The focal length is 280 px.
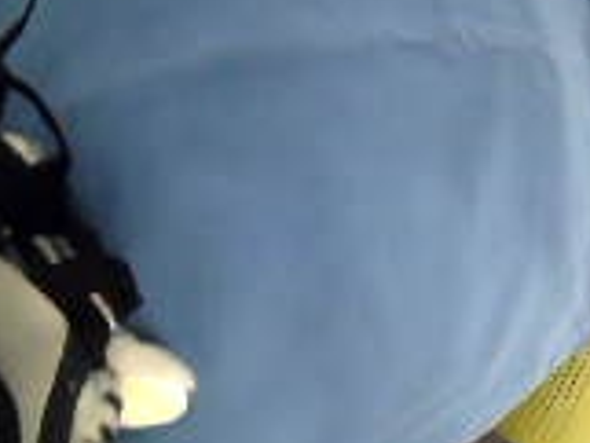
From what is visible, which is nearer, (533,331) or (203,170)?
(203,170)

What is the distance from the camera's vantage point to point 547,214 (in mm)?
125

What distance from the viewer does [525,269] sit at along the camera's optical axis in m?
0.124

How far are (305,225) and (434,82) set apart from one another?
8.2 cm

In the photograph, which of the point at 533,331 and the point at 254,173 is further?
the point at 533,331

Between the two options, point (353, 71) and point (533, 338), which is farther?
point (533, 338)

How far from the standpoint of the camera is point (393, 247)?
0.103m

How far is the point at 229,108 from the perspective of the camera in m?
0.082

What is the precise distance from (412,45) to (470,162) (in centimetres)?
5.9

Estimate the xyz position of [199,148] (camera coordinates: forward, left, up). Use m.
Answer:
(0.081, 0.028, 0.021)

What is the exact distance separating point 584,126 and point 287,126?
22.8 cm

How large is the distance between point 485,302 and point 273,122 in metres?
0.134

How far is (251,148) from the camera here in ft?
0.282

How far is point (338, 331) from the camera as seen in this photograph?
0.334 feet

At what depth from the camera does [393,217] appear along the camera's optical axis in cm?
10.2

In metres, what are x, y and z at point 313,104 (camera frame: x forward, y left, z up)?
(0.090, -0.005, 0.039)

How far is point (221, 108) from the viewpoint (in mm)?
81

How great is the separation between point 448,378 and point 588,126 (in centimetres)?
22.6

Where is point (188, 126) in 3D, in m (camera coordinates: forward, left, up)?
(0.079, 0.031, 0.027)

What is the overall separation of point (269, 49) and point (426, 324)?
12.7 cm

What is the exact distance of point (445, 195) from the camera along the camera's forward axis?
107 millimetres
